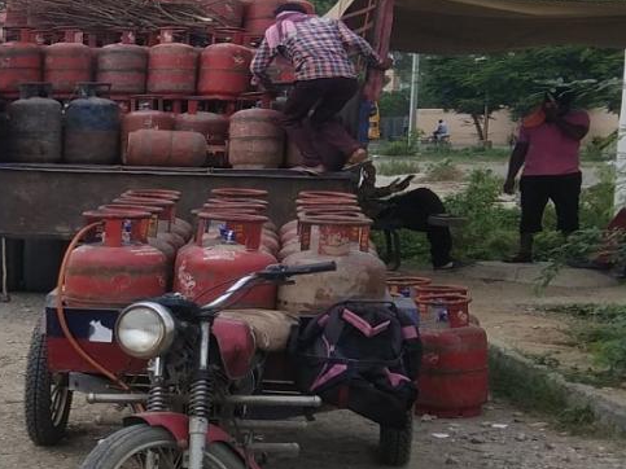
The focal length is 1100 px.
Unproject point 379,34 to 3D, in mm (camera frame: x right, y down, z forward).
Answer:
(534, -1619, 8875)

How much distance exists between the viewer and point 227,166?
858 centimetres

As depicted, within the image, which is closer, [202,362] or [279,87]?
[202,362]

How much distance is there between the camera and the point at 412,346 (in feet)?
13.6

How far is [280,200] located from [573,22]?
3.13 metres

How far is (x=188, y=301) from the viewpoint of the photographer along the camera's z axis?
144 inches

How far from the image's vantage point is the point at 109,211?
14.4 feet

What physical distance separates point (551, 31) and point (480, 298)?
2448mm

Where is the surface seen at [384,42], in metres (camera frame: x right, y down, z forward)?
(0.58, -1.56, 8.91)

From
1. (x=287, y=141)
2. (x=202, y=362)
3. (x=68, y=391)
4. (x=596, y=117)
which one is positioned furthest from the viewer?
(x=596, y=117)

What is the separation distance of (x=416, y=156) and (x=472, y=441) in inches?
1461

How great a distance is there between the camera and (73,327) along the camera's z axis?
4.17 meters

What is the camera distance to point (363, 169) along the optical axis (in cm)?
857

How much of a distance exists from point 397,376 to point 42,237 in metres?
4.89

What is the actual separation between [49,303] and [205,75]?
16.2 ft

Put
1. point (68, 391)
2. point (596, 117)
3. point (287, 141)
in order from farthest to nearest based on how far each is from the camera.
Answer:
1. point (596, 117)
2. point (287, 141)
3. point (68, 391)

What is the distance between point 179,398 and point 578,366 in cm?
366

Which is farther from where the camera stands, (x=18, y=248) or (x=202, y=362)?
(x=18, y=248)

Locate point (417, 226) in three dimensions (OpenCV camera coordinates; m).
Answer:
(1.04, -0.08, 10.92)

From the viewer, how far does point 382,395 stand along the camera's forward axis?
3968 mm

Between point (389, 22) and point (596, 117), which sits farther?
point (596, 117)

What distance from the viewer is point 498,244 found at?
12085 mm

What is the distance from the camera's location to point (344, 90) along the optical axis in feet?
25.8
